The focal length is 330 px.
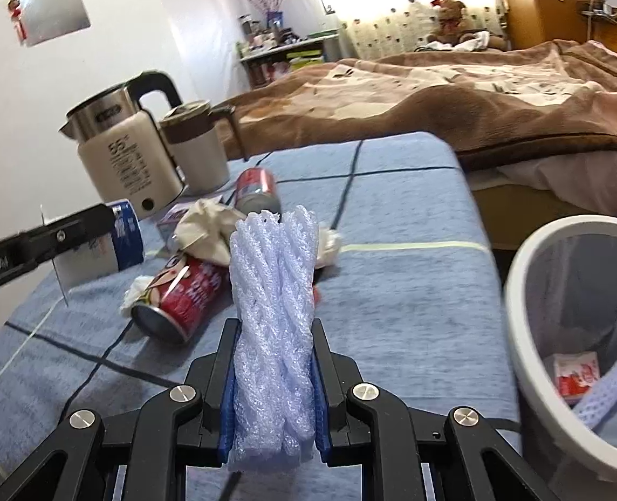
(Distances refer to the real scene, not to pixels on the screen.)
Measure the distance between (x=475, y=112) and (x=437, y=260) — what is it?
1.540ft

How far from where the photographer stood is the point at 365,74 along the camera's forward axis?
1.371 metres

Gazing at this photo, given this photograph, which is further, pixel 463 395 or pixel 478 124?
pixel 478 124

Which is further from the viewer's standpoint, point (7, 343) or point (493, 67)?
point (493, 67)

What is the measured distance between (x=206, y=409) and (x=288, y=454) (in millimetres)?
26

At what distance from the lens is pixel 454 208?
303mm

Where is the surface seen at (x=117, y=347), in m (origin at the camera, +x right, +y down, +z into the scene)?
(-0.168, 0.088, 0.251)

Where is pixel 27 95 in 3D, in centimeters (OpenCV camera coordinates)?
(-113.0, -65.1, 88.0)

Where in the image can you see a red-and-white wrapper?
(577, 373)

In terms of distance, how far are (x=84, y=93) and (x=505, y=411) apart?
5.642 ft

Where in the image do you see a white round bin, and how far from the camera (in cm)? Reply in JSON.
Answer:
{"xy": [536, 316], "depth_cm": 25.8}

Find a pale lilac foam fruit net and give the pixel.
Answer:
[275,295]

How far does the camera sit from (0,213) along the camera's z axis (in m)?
0.854

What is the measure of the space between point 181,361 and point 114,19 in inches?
73.27

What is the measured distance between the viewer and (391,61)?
1.527 metres

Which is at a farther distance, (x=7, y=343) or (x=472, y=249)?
(x=7, y=343)

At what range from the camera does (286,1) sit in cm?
224.5

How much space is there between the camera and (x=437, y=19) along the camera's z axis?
6.518 ft

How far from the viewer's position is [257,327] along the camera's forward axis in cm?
10.2

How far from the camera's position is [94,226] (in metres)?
0.152
